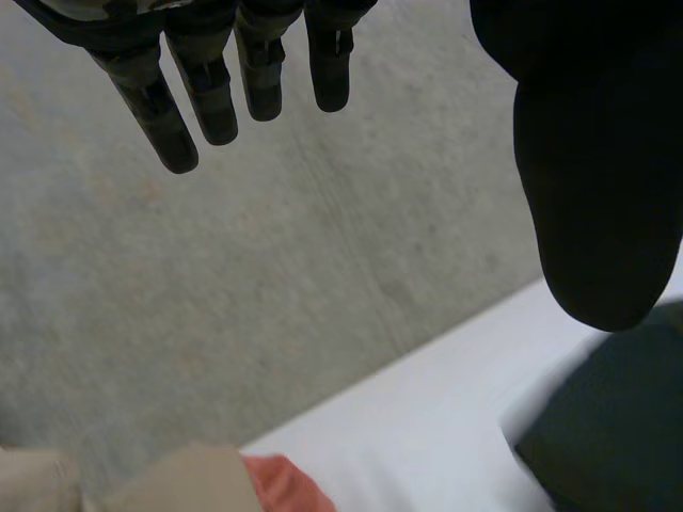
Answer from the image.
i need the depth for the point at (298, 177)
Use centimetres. 66.5 cm
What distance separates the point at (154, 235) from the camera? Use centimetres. 62.0 cm
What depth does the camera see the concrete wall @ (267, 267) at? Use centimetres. 65.2 cm
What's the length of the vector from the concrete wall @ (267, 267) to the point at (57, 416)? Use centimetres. 36.3 cm
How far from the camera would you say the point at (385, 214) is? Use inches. 27.2 in
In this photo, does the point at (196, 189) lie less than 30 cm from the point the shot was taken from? No
